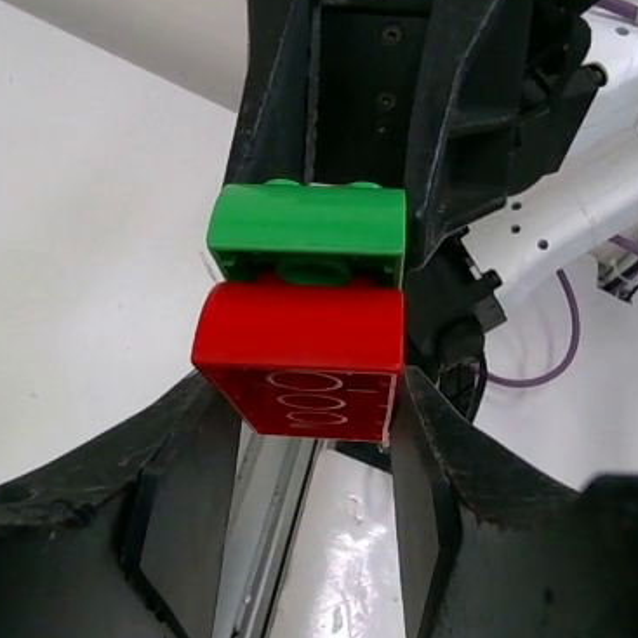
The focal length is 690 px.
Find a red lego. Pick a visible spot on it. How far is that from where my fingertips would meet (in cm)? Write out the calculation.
Where the fingertips would meet: at (312, 376), depth ≈ 14.9 cm
Red lego: at (303, 358), depth ≈ 10.5 cm
Forward = object depth - fingertip depth = 10.5 - 14.9 = -4.4 cm
Right of the fingertips ≈ 0.0 cm
Down from the fingertips ≈ -0.8 cm
Distance = √(forward² + right² + down²) = √((-4.4)² + 0.0² + (-0.8)²) = 4.5 cm
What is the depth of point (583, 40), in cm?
30.7
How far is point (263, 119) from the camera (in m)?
0.146
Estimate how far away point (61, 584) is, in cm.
5.6
